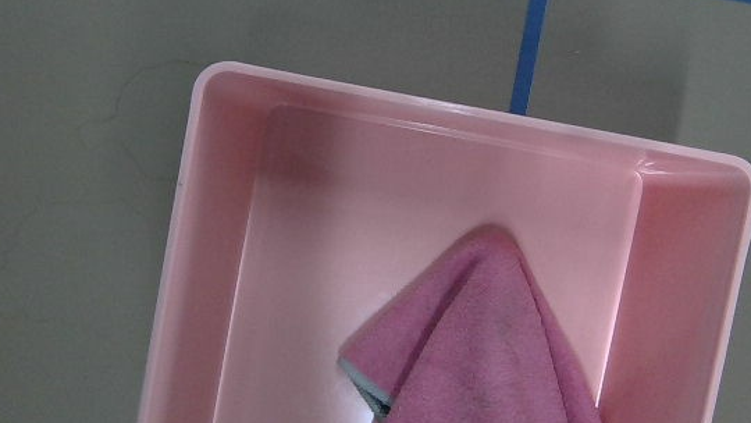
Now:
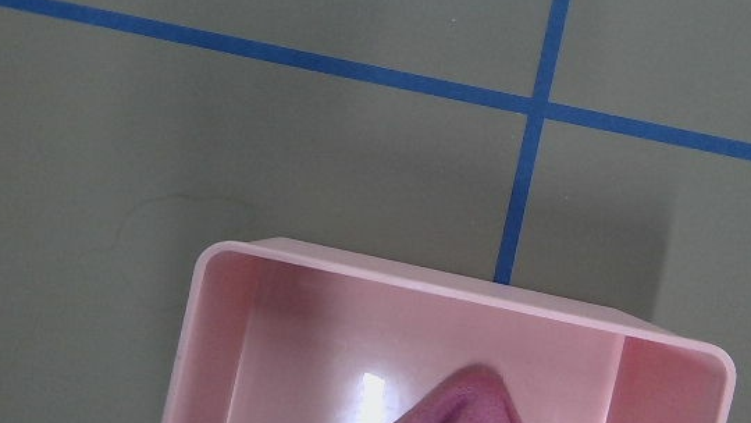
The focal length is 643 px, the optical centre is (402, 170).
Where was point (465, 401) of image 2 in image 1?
[478, 257]
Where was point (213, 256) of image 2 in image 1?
[212, 77]
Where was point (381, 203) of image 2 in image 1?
[386, 63]
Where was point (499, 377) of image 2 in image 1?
[513, 236]
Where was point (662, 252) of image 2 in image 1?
[678, 105]
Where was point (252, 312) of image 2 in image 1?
[258, 177]
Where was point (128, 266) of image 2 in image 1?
[130, 135]
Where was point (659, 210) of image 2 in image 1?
[674, 61]
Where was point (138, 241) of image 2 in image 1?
[139, 109]
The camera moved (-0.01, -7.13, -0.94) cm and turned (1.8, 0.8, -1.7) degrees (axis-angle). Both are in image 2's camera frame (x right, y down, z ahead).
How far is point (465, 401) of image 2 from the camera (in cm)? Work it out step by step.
In image 1: (478, 257)
Lens distortion: small
Without the rotation = (478, 257) rotated by (-1.8, -0.8, 1.7) degrees = (466, 280)
Parallax in y = 280 − 401 = -121 px
Pixels from centre = 280 − 170 = 110 px
Depth = (focal length × move down − pixels from centre × move ahead) ÷ parallax = (643 × (-7.13) − 110 × (-0.94)) ÷ (-121) = (-4584.59 − (-103.4)) ÷ (-121) = -4481.19 ÷ (-121) = 37.0 cm
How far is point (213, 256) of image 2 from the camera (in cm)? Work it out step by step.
In image 1: (212, 77)
Lens distortion: small
Without the rotation = (212, 77) rotated by (-1.8, -0.8, 1.7) degrees = (206, 91)
Parallax in y = 91 − 256 = -165 px
Pixels from centre = 91 − 170 = -79 px
Depth = (focal length × move down − pixels from centre × move ahead) ÷ parallax = (643 × (-7.13) − (-79) × (-0.94)) ÷ (-165) = (-4584.59 − 74.26) ÷ (-165) = -4658.85 ÷ (-165) = 28.2 cm
